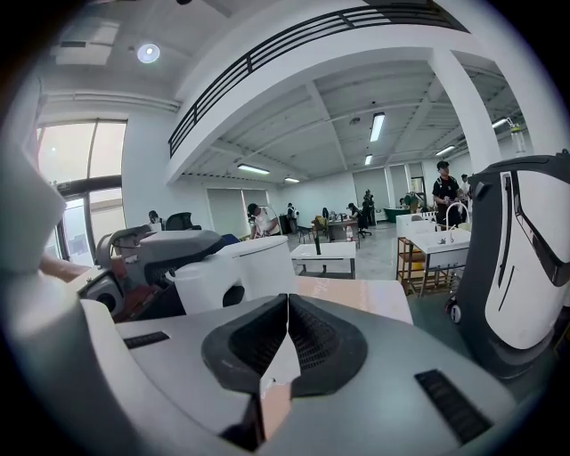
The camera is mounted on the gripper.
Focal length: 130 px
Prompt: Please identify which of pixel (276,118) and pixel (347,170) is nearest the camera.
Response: Pixel (276,118) sits closer.

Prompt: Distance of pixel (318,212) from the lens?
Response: 16.8 ft from the camera.

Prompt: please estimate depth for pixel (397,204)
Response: That's 14.8 ft.

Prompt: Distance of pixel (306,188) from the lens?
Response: Close to 16.8 ft.

